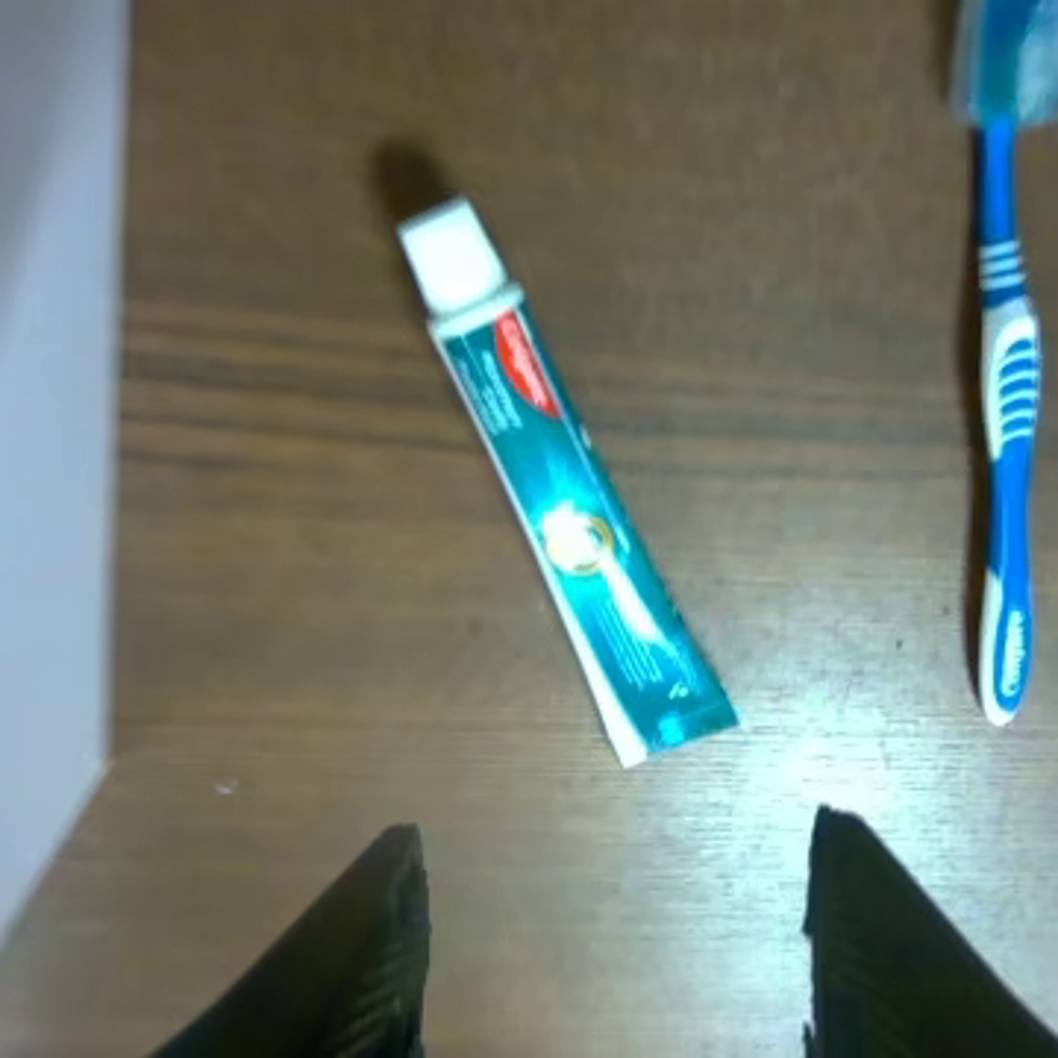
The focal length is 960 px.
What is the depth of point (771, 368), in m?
0.229
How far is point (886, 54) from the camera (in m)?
0.210
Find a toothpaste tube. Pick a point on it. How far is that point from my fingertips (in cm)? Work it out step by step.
Where the fingertips would meet: pixel (580, 876), depth ≈ 9.5 cm
Toothpaste tube: pixel (659, 692), depth ≈ 23.4 cm
Forward = object depth - fingertip depth = 23.4 - 9.5 = 13.9 cm
Right of the fingertips ≈ 1.9 cm
Down from the fingertips ≈ 0.6 cm
Straight-line distance = √(forward² + right² + down²) = √(13.9² + 1.9² + 0.6²) = 14.0 cm
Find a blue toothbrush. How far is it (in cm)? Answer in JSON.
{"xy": [1006, 42], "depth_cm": 20.7}
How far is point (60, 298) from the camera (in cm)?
17.4
